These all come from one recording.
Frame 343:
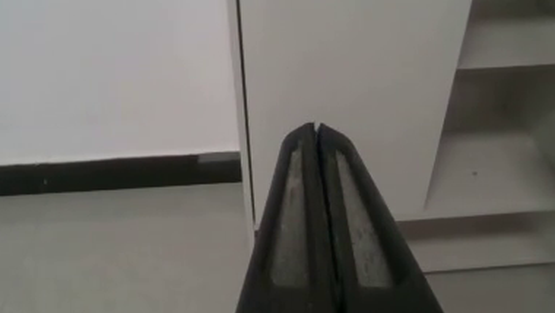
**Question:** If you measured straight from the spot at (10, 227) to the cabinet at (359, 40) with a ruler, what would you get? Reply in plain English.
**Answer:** It's about 58.4cm.

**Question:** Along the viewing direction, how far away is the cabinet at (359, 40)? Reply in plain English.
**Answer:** Around 42.0cm.

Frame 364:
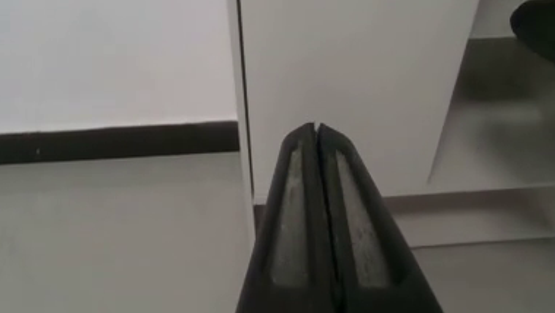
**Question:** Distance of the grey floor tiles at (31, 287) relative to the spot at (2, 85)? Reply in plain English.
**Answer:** 27.6cm

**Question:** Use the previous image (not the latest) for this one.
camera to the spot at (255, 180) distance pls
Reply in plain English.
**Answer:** I'd say 50.3cm.

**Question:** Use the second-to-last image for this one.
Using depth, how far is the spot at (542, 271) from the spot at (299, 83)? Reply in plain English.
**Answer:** It comes to 47.1cm.

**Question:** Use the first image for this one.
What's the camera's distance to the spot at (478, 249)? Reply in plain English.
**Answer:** It's 66.4cm away.

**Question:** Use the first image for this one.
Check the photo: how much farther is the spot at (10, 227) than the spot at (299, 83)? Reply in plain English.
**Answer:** It's 25.7cm farther away.

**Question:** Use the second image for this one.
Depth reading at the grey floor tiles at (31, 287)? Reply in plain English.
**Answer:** About 59.4cm.

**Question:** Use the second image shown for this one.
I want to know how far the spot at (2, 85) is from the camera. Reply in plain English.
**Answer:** It's roughly 64.3cm from the lens.

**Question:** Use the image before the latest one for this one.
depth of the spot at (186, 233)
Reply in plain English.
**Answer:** It's 68.9cm away.

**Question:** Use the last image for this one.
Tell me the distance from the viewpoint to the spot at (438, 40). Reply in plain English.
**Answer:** Estimated at 41.9cm.

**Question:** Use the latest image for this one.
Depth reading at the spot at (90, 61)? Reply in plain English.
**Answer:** I'd say 63.3cm.

